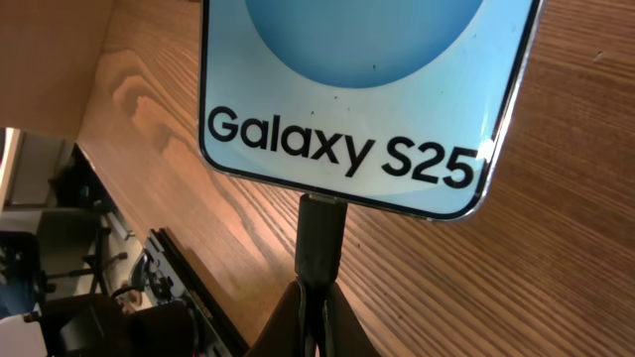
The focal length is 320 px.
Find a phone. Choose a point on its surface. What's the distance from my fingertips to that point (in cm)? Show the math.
Where the fingertips would meet: at (313, 295), depth ≈ 9.5 cm
Phone: at (358, 89), depth ≈ 6.8 cm
Forward = object depth − fingertip depth = 6.8 − 9.5 = -2.7 cm
Right of the fingertips ≈ 1.0 cm
Down from the fingertips ≈ -5.3 cm
Total distance = √(forward² + right² + down²) = √((-2.7)² + 1.0² + (-5.3)²) = 6.0 cm
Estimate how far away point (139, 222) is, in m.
0.499
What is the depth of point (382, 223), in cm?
26.2
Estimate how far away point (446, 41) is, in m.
0.062
